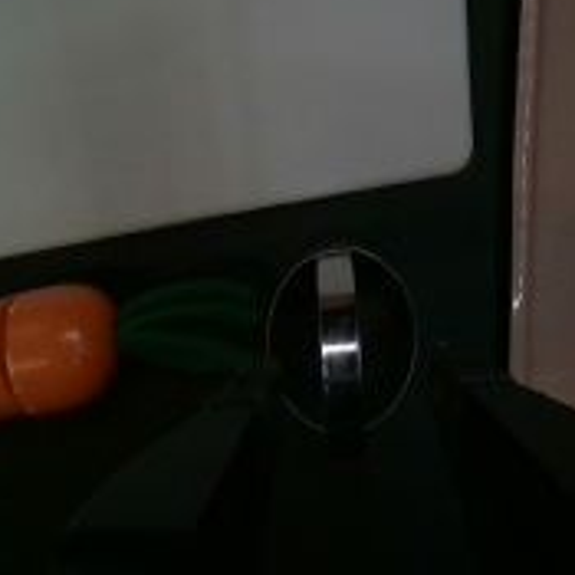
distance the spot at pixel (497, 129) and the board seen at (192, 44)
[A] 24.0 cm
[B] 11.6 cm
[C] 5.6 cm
[B]
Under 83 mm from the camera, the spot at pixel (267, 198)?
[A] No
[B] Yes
[A]
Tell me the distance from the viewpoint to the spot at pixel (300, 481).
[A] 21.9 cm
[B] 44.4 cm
[A]
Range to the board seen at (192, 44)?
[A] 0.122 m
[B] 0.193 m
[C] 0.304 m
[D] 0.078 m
[B]
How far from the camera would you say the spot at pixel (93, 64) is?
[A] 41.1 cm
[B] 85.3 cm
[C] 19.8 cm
[C]
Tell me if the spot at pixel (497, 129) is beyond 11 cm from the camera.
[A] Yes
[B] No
[A]
